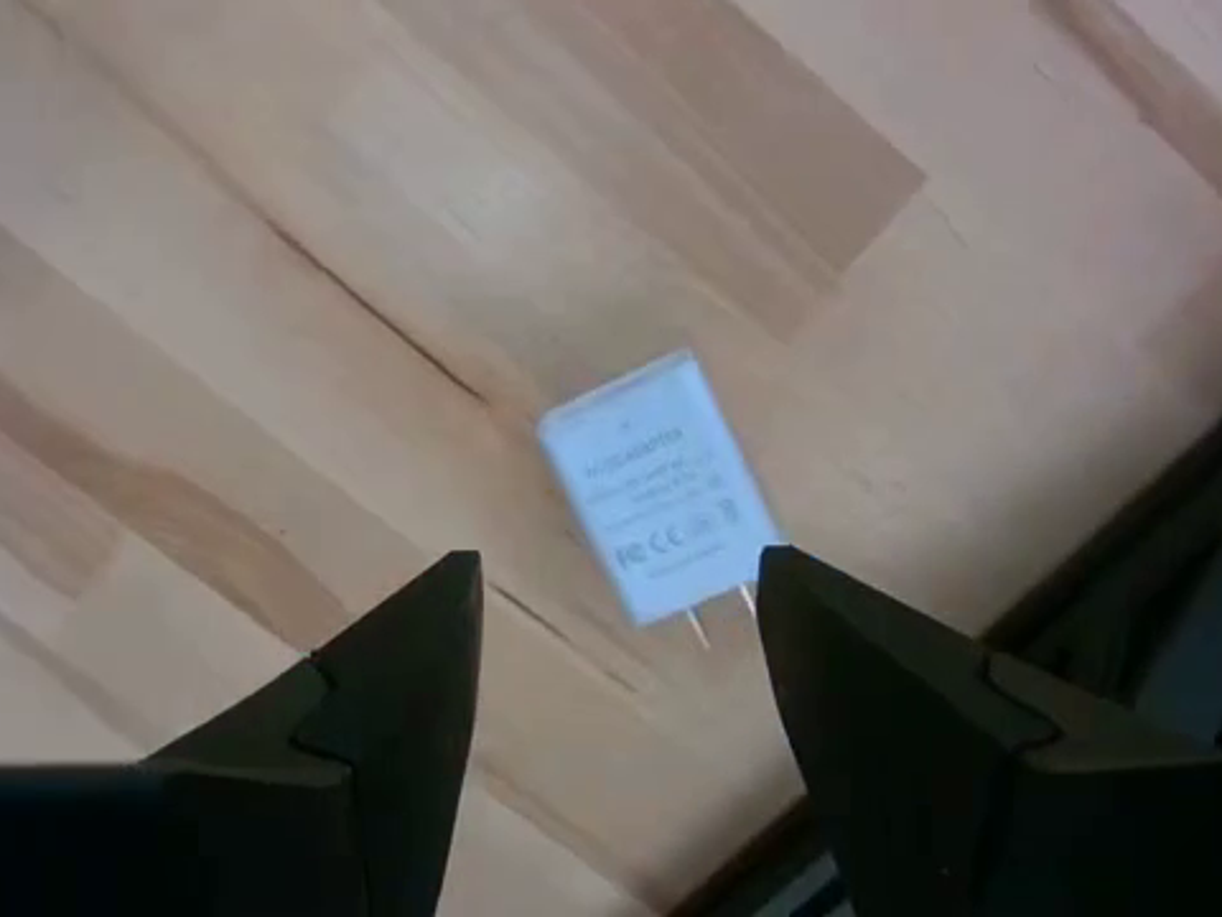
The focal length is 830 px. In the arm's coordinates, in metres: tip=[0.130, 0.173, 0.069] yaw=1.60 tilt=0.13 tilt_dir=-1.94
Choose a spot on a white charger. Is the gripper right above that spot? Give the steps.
White charger: pixel (660, 520)
Where the gripper would land: (650, 457)
Gap right in the picture ≈ 0.002 m
Gap up in the picture ≈ -0.013 m
Picture right, in the arm's axes = (cos(yaw), sin(yaw)) = (cos(1.60), sin(1.60)) = (-0.029, 1.000)
Picture up, in the arm's axes = (-sin(yaw), cos(yaw)) = (-1.000, -0.029)
Move = gap right × picture right + gap up × picture up = 0.002 × (-0.029, 1.000) + (-0.013) × (-1.000, -0.029) = (0.013, 0.002) m
Goal = tip + move = (0.130, 0.173) + (0.013, 0.002) = (0.143, 0.175) m
Length of the move = √(0.013² + 0.002²) = 0.013 m
Lined up (within 0.02 m)? 0.013 < 0.02, so yes
